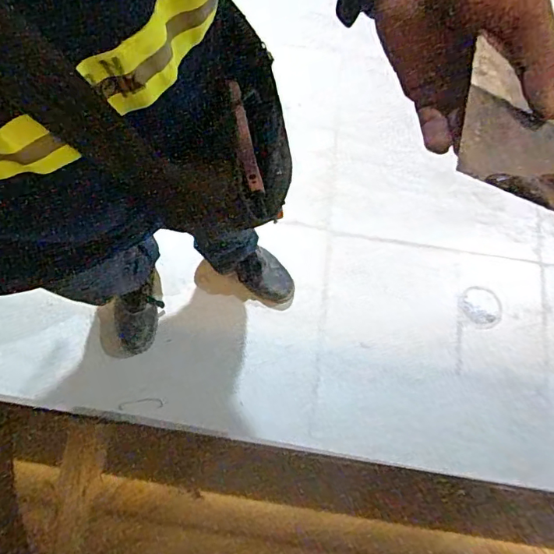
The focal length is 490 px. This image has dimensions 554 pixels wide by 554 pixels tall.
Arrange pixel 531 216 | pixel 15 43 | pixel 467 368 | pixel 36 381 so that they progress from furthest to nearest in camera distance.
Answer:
pixel 531 216 > pixel 467 368 > pixel 36 381 > pixel 15 43

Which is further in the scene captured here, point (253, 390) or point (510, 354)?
point (510, 354)

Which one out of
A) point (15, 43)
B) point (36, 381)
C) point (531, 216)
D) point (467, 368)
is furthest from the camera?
point (531, 216)

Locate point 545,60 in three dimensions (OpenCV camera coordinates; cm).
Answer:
(13.8, -11.5, 26.7)

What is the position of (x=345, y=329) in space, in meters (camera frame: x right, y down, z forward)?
(0.176, 0.135, 1.395)

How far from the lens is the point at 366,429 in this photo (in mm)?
1315

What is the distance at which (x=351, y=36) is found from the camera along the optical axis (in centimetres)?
159.5

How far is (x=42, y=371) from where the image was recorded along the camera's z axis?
123.8 cm

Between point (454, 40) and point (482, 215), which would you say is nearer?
point (454, 40)

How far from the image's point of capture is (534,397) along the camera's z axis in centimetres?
145.7

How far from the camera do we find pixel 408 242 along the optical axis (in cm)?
170.9

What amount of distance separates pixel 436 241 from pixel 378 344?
47.8 cm

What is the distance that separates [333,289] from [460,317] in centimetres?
36.5

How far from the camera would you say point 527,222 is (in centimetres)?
163.6

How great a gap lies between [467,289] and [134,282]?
976mm

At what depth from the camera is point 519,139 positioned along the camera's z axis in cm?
27.5

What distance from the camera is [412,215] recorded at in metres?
1.71

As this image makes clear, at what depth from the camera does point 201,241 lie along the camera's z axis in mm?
1167

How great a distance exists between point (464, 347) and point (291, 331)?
1.535ft

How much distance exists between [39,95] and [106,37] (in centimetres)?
5.7

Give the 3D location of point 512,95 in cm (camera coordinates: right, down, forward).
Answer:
(12.5, -10.0, 27.5)

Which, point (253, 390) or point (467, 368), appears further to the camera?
point (467, 368)

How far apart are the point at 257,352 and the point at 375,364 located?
0.32 meters
